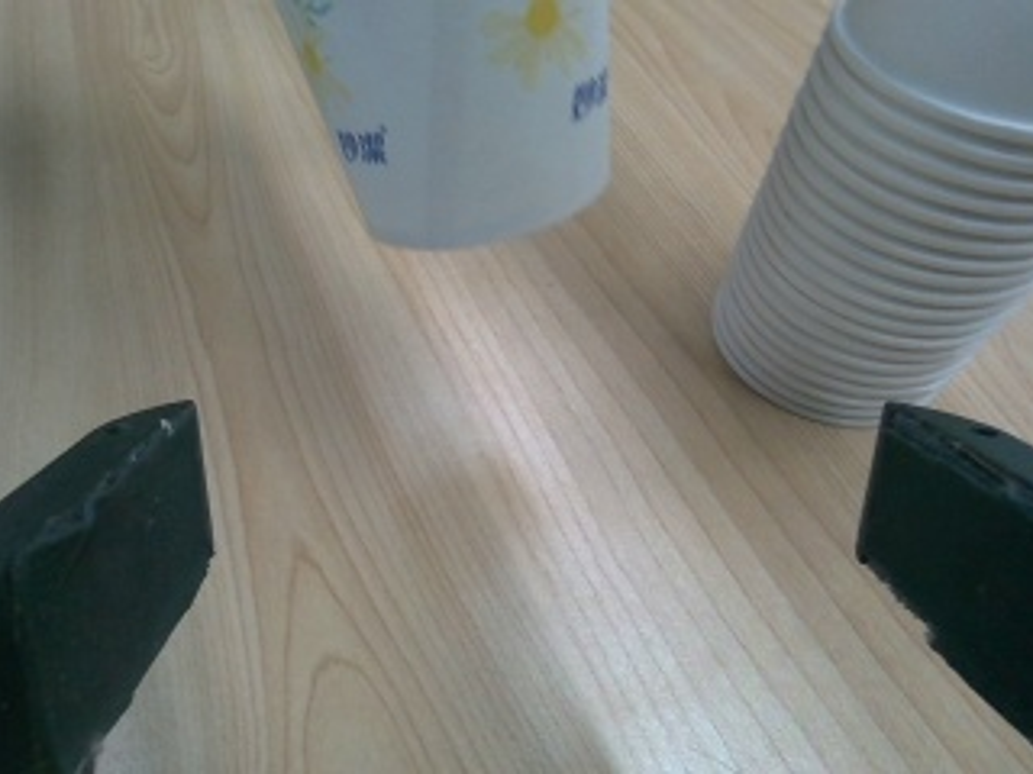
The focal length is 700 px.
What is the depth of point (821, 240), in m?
0.171
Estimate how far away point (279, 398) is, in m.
0.212
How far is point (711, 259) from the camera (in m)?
0.251
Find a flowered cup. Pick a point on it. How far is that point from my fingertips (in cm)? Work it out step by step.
Where the fingertips would meet: pixel (525, 427), depth ≈ 11.2 cm
Flowered cup: pixel (466, 111), depth ≈ 11.7 cm
Ahead = object depth − fingertip depth = 11.7 − 11.2 = 0.5 cm
Right of the fingertips ≈ -0.9 cm
Down from the fingertips ≈ -5.2 cm
Total distance = √(ahead² + right² + down²) = √(0.5² + (-0.9)² + (-5.2)²) = 5.3 cm
